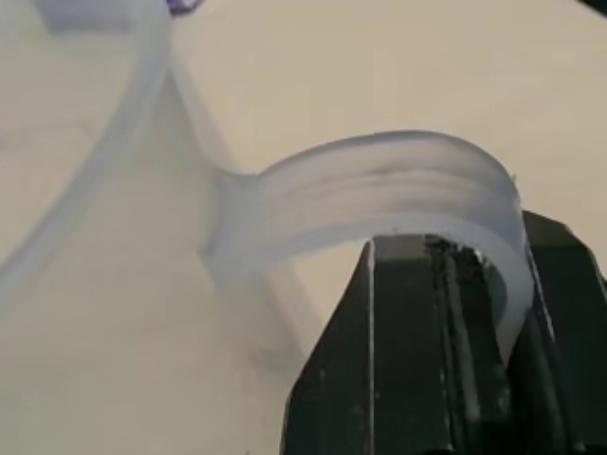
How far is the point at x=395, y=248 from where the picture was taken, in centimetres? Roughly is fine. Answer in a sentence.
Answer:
In camera coordinates, the point at x=395, y=248 has a depth of 7 centimetres.
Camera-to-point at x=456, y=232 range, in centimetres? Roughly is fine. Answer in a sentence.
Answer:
The distance from the camera to the point at x=456, y=232 comes out to 7 centimetres.
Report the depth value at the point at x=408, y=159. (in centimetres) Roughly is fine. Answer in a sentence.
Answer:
Measured from the camera, the point at x=408, y=159 is 7 centimetres away.
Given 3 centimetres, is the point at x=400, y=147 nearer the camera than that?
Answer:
Nope
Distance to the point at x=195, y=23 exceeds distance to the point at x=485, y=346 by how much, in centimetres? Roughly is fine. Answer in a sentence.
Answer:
From the viewpoint, the point at x=195, y=23 is farther than the point at x=485, y=346 by approximately 36 centimetres.
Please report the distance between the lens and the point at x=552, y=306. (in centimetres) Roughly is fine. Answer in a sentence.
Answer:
Measured from the camera, the point at x=552, y=306 is 6 centimetres away.
